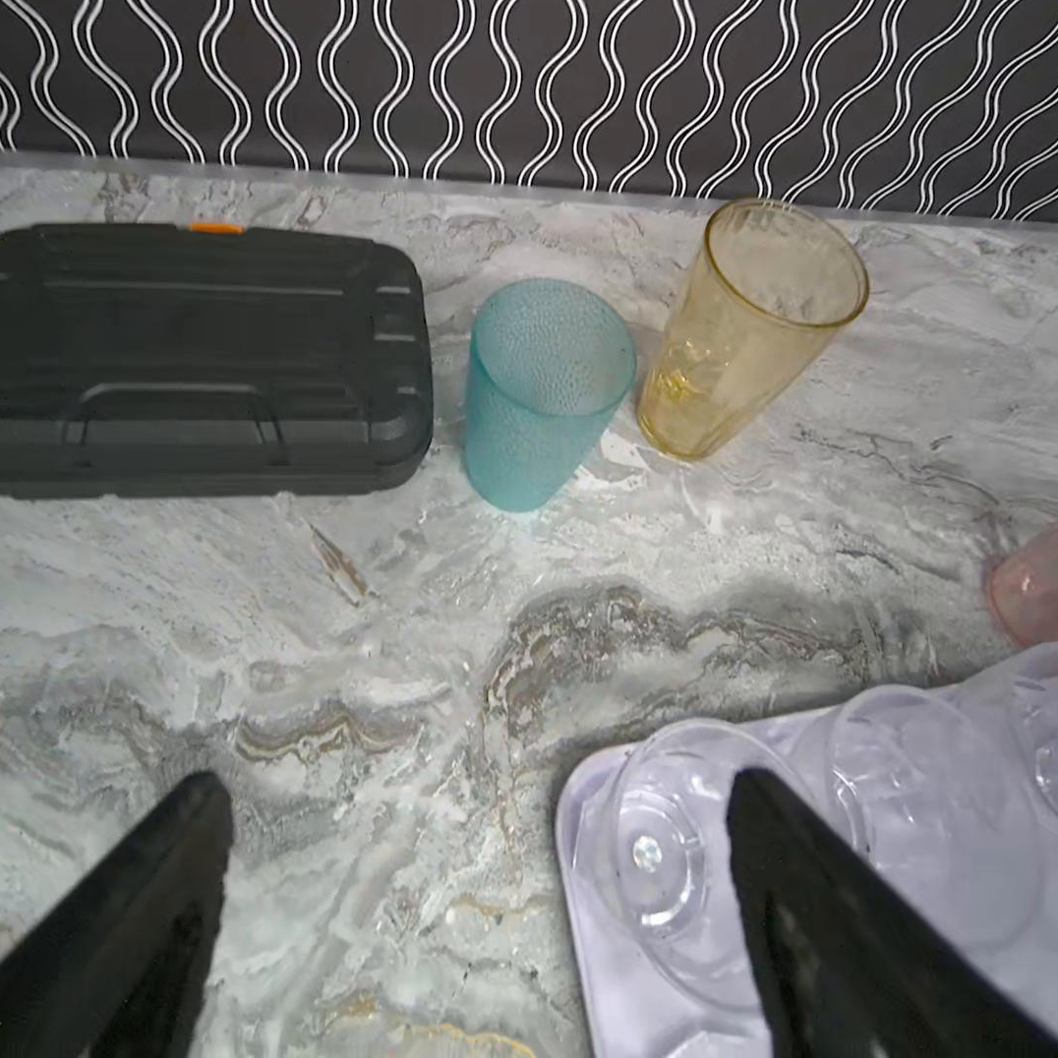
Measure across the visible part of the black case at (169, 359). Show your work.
Real span ≈ 14.4 cm
Edge pixels: (169, 227), (171, 495)
Apparent span = √((171 - 169)² + (495 - 227)²) = 268 px
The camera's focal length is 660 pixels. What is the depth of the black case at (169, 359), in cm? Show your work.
Distance = focal length · real span / apparent span = 660 · 14.4 / 268 = 35.5 cm
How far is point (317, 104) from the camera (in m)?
0.51
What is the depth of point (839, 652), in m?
0.37
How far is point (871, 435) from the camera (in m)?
0.46
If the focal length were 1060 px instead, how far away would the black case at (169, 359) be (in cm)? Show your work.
Distance = focal length · real span / apparent span = 1060 · 14.4 / 268 = 57.0 cm
